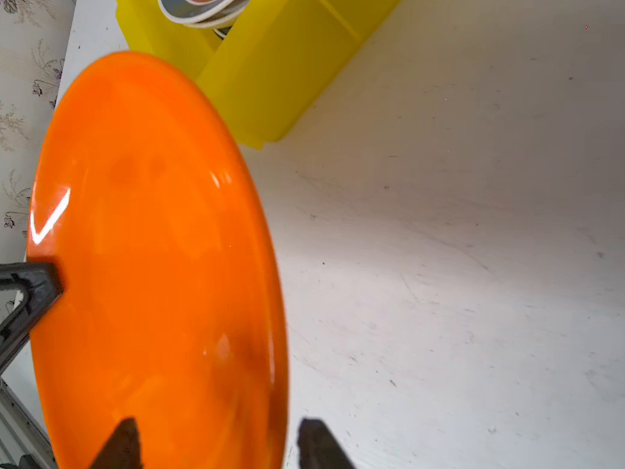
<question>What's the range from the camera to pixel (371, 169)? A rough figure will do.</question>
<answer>28 centimeters</answer>
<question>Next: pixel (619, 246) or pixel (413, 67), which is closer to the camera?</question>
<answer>pixel (619, 246)</answer>
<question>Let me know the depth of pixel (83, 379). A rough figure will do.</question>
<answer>16 centimeters</answer>
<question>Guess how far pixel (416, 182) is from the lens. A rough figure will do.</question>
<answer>26 centimeters</answer>
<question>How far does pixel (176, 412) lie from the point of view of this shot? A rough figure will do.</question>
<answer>13 centimeters</answer>
